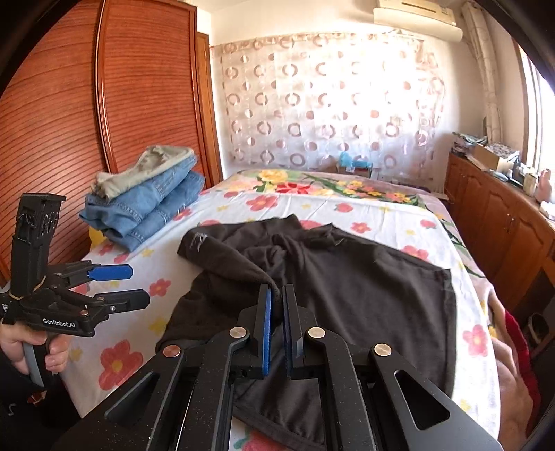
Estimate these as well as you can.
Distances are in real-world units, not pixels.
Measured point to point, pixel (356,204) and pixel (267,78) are 1895 millimetres apart.
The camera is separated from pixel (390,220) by 356 millimetres.
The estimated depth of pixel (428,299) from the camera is 197 millimetres.
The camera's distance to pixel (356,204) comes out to 412 millimetres.
